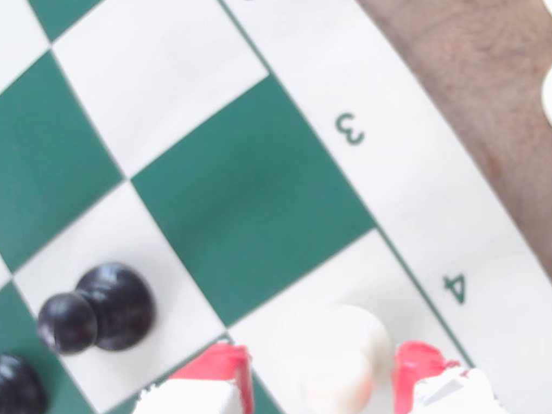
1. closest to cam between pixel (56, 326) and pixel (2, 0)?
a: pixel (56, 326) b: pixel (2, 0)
a
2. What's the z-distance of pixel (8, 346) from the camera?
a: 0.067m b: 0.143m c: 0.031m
b
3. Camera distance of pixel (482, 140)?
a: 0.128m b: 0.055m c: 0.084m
a
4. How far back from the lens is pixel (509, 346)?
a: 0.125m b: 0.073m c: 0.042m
a
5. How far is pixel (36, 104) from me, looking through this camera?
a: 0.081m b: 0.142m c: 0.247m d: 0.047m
b
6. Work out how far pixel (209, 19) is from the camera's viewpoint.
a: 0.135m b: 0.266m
a
